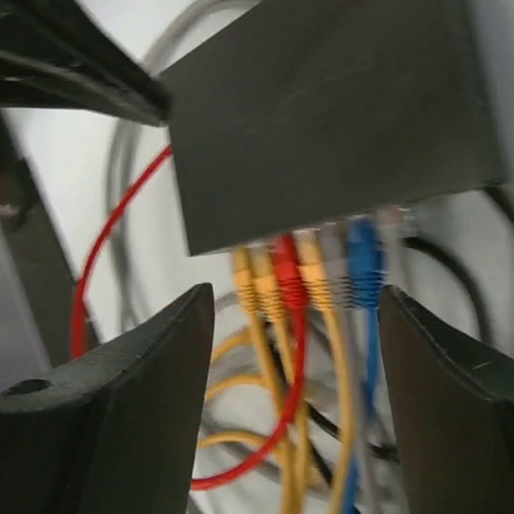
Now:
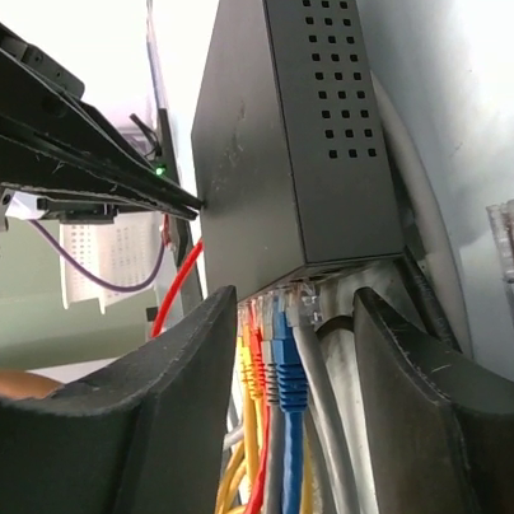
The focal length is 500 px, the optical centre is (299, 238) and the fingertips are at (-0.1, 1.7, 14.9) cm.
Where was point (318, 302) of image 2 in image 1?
[418, 217]
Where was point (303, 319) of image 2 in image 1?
[399, 233]
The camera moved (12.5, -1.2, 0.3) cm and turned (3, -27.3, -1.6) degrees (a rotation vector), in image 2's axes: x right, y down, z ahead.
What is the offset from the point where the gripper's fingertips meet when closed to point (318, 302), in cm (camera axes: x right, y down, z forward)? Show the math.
Match in image 1: (418, 217)
Lens distortion: small
Corrected for the turn = (418, 217) rotated by (-3, 27.3, 1.6) degrees = (729, 250)
Disparity in x = 729 − 318 = 411 px
Pixels from centre = 729 − 299 = 430 px
Depth = (focal length × move right − pixels from centre × move ahead) / disparity = (500 × 12.5 − 430 × 0.3) / 411 = (6250 − 129) / 411 = 6121 / 411 = 14.9 cm
Right of the camera = (x − centre x) × depth / focal length = (318 − 299) × 14.9 / 500 = 0.6 cm
Down from the camera = (y − centre y) × depth / focal length = (302 − 238) × 14.9 / 500 = 1.9 cm
Offset = (right, down, depth) − fingertips = (0.6, 1.9, 14.9) − (-0.1, 1.7, 14.9) = (0.7, 0.2, 0.0) cm
If I closed now, would that point be between the fingertips? yes
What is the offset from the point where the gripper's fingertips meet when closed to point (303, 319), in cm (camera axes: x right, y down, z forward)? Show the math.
Match in image 1: (399, 233)
Lens distortion: small
Corrected for the turn = (399, 233) rotated by (-3, 27.3, 1.6) degrees = (698, 269)
Disparity in x = 698 − 303 = 395 px
Pixels from centre = 698 − 299 = 399 px
Depth = (focal length × move right − pixels from centre × move ahead) / disparity = (500 × 12.5 − 399 × 0.3) / 395 = (6250 − 119.7) / 395 = 6130.3 / 395 = 15.5 cm
Right of the camera = (x − centre x) × depth / focal length = (303 − 299) × 15.5 / 500 = 0.1 cm
Down from the camera = (y − centre y) × depth / focal length = (319 − 238) × 15.5 / 500 = 2.5 cm
Offset = (right, down, depth) − fingertips = (0.1, 2.5, 15.5) − (-0.1, 1.7, 14.9) = (0.2, 0.8, 0.6) cm
If I closed now, would that point be between the fingertips? yes
